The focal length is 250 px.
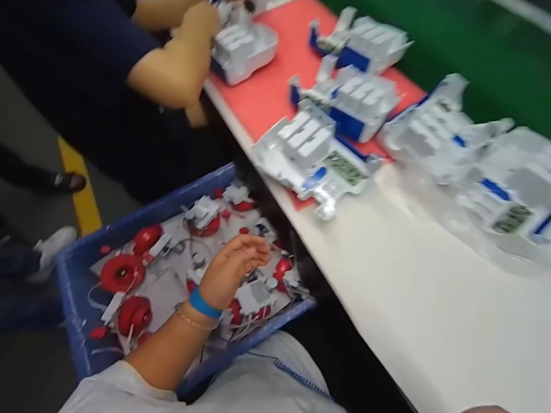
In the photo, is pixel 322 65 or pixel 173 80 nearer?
pixel 173 80

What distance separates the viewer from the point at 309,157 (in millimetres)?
452

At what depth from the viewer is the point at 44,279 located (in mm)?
1057

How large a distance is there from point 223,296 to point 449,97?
1.762 feet

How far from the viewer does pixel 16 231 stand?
3.942 feet

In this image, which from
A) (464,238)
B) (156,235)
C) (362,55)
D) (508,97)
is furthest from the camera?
(508,97)

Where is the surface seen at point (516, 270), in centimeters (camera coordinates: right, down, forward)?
(35.0, 9.3, 36.0)

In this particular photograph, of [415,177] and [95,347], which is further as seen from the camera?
[95,347]

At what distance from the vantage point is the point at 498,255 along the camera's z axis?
379 mm

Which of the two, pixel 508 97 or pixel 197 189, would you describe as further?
pixel 508 97

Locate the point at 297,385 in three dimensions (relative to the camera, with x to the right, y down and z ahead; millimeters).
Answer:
(36, 286, 397)

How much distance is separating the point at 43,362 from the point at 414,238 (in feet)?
5.016

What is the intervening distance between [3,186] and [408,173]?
5.410 ft

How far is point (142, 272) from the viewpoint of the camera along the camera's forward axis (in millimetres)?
616

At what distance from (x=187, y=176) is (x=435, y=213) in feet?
2.264

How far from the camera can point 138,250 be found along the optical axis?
0.601m

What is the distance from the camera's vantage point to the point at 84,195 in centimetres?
122.1

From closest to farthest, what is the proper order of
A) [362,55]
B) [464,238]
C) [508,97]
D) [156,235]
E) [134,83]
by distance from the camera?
[134,83] → [464,238] → [362,55] → [156,235] → [508,97]

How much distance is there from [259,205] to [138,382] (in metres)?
0.448

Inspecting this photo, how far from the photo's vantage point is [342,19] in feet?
1.950

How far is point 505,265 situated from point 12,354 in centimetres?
168.4

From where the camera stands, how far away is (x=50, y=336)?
108.3cm

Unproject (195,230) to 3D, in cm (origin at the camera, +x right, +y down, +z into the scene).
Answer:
(-20.4, 6.3, 63.6)
